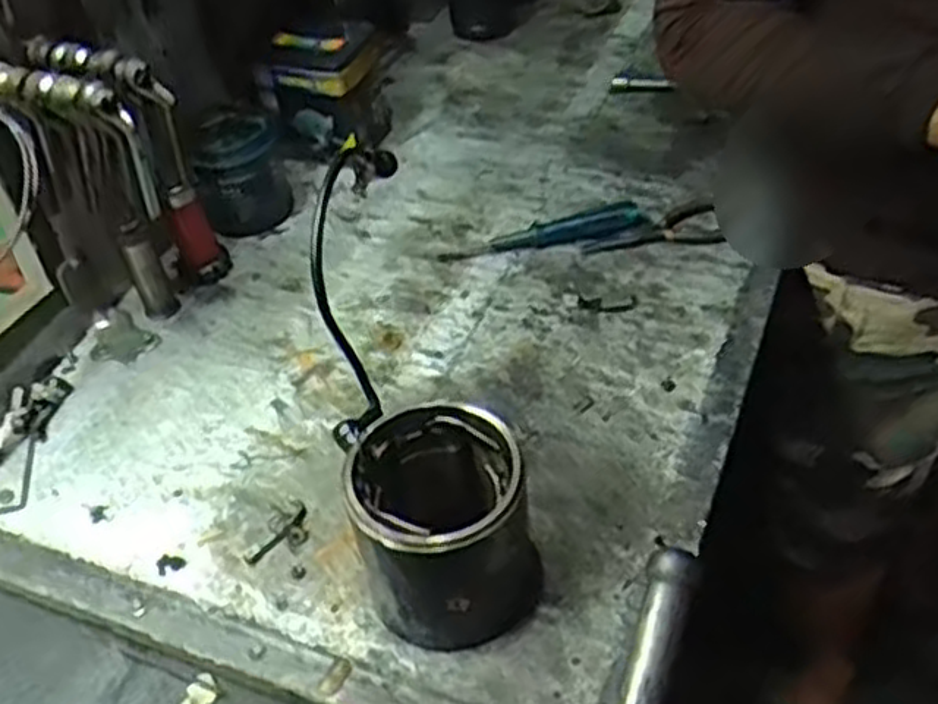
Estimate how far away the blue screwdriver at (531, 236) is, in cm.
92.2
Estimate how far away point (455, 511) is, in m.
0.580
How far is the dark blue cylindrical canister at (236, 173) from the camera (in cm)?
98.9
